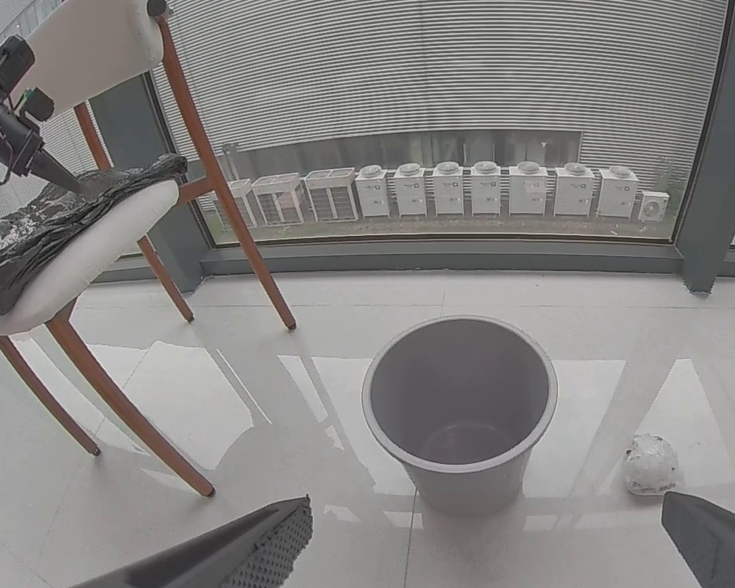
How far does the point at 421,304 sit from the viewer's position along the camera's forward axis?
0.848m

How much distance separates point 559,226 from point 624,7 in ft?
1.726

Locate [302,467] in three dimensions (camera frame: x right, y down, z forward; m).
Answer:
(-0.121, 0.284, 0.609)

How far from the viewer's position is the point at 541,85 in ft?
2.196

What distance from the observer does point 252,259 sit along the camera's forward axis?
0.747 metres

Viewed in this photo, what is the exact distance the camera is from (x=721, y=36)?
0.452m

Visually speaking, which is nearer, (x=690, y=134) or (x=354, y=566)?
(x=354, y=566)

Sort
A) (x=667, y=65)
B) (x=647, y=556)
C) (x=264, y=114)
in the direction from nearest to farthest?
(x=647, y=556)
(x=667, y=65)
(x=264, y=114)

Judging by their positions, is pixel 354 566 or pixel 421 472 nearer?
pixel 421 472

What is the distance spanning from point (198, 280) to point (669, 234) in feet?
4.270

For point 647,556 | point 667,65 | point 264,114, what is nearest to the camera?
point 647,556

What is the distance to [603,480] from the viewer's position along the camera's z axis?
0.442m

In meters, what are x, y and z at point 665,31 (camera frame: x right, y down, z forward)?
(0.546, -0.559, 0.504)

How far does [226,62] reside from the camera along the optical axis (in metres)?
0.825

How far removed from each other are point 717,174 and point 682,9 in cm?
36.1

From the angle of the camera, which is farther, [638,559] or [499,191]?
[499,191]

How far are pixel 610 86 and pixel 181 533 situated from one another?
1167 millimetres

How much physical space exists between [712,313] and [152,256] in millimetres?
1262

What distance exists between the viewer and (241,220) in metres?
0.704

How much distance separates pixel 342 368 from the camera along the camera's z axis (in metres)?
0.755

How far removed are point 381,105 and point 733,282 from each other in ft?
3.221

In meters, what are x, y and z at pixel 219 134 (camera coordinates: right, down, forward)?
(-0.396, -0.402, 0.948)

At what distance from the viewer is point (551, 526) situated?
0.421 m
